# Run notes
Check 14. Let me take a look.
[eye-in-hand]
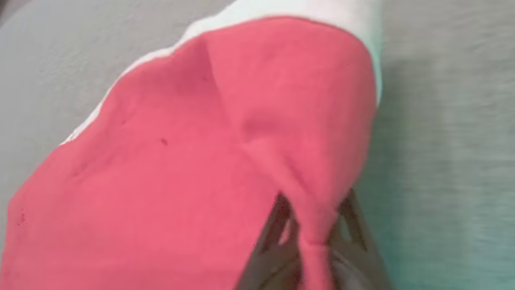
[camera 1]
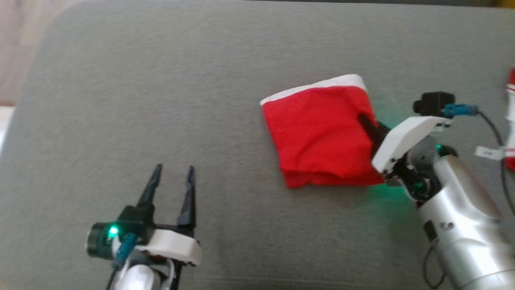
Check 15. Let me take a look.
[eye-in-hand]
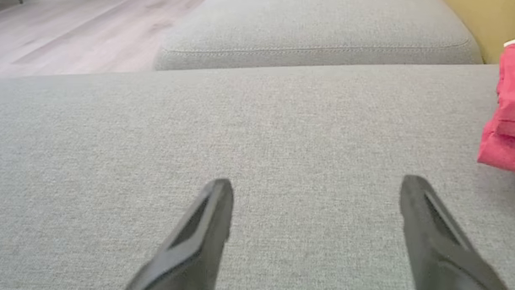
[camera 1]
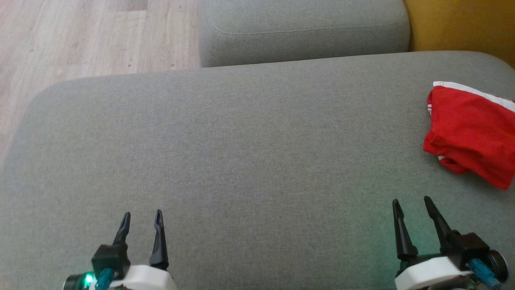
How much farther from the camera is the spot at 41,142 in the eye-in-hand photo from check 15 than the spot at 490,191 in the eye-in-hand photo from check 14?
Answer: 243 mm
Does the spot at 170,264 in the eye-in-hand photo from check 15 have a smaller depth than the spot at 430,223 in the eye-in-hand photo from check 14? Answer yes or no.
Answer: yes
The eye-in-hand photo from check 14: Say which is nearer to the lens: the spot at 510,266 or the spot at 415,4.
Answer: the spot at 510,266
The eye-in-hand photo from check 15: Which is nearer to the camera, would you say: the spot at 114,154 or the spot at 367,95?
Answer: the spot at 114,154
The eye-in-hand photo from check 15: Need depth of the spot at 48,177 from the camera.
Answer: 302 mm
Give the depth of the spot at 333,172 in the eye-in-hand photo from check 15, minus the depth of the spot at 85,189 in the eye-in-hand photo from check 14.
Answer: 108 mm
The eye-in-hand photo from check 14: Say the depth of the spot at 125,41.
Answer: 282 mm
